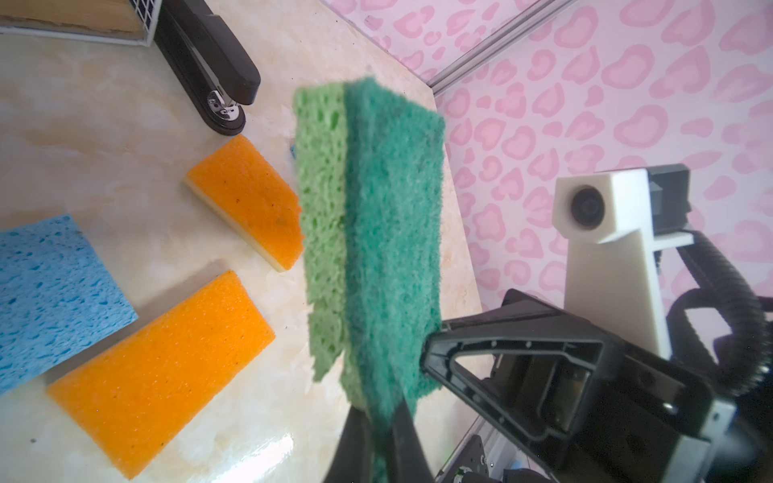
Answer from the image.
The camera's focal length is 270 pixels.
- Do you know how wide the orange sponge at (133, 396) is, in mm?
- around 67 mm
